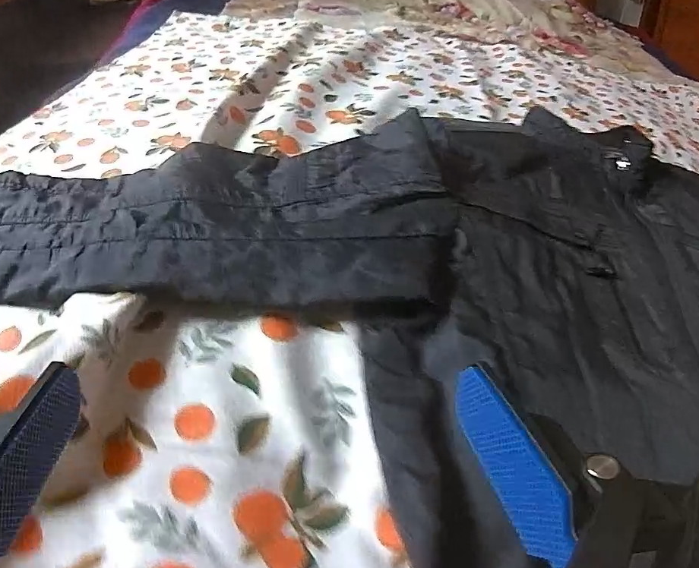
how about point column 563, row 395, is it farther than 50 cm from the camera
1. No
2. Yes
1.

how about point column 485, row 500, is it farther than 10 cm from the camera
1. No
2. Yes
2.

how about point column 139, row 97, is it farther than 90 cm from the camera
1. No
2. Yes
1.

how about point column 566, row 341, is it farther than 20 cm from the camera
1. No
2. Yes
2.

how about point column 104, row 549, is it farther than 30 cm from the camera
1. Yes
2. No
2.

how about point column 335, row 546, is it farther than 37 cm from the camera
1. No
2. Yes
1.

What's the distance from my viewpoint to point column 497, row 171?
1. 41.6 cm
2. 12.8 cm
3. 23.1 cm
1.

